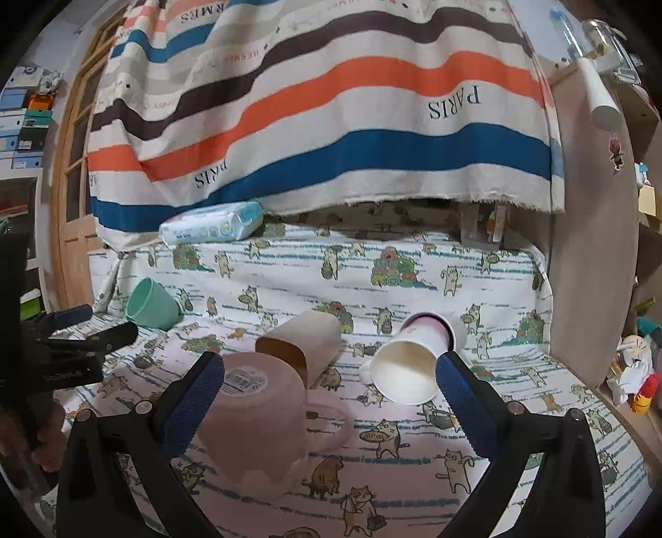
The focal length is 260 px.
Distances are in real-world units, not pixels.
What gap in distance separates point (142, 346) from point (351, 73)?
55.6 centimetres

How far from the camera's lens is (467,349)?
385mm

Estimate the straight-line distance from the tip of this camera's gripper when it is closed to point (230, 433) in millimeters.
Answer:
78

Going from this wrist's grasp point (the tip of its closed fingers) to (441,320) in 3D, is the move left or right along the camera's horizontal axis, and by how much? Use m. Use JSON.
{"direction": "right", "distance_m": 0.143}

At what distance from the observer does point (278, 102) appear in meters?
0.386

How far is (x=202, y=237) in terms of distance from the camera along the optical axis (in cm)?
43.2

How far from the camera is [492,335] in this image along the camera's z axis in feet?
1.252

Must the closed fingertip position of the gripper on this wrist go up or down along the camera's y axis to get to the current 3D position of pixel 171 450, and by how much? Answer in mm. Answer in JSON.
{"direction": "down", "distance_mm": 17}

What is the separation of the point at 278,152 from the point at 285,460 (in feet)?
1.517

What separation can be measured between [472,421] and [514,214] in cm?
51.4

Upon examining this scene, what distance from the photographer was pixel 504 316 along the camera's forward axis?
1.237 ft

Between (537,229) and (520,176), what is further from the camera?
(537,229)

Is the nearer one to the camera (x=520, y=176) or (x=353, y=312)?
(x=520, y=176)

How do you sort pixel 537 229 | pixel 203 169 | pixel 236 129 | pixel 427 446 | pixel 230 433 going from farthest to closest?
pixel 203 169 → pixel 236 129 → pixel 537 229 → pixel 427 446 → pixel 230 433

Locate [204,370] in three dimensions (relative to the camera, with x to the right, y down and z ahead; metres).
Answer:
(-0.051, 0.036, 0.088)

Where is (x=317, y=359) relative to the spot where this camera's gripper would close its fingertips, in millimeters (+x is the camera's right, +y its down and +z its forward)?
(-17, 53, 144)

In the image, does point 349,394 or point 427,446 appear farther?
point 349,394

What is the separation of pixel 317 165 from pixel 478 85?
305 millimetres

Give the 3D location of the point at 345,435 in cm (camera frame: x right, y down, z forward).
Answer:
(1.3, 14.6, 20.6)

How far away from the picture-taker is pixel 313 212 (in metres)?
0.554

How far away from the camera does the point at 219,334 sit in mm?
399

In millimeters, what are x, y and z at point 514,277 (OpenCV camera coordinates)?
(324, -4, 366)

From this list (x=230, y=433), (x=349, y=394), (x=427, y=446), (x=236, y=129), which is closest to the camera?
(x=230, y=433)

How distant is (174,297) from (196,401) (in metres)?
0.491

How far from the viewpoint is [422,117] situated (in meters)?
0.349

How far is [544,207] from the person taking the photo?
285 millimetres

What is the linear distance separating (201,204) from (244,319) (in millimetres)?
300
